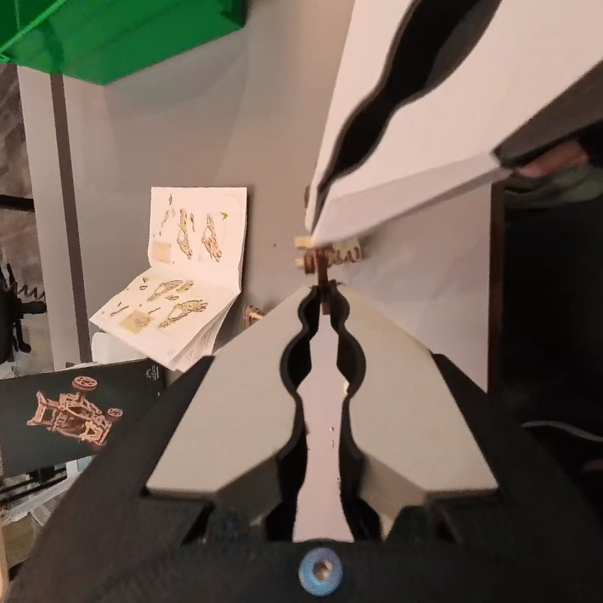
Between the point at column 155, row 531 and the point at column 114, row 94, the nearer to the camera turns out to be the point at column 155, row 531.
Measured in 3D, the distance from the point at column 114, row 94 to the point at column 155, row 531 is fifty-two centimetres.
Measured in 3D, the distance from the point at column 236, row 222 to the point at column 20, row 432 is twenty-eight centimetres.
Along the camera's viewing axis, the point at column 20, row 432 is thirty-five centimetres out.
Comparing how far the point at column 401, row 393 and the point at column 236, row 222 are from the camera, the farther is the point at column 236, row 222.
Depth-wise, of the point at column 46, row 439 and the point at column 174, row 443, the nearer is the point at column 174, row 443.
